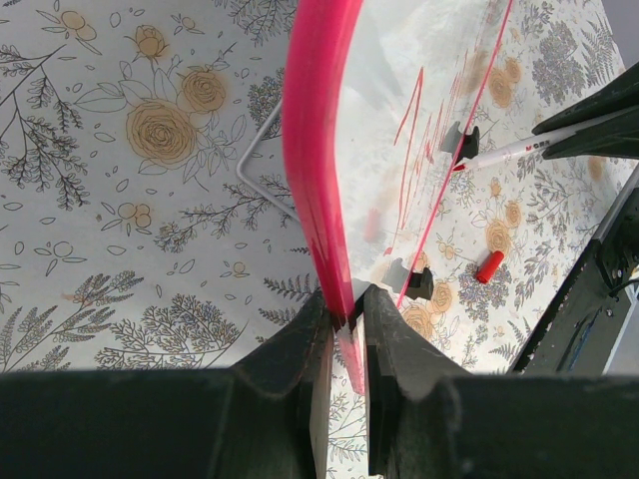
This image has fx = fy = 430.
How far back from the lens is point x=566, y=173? About 517 mm
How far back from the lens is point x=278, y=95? About 308 mm
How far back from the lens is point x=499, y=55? About 465 mm
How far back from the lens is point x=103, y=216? About 243 mm
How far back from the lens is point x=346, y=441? About 305 mm
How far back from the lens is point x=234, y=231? About 280 mm
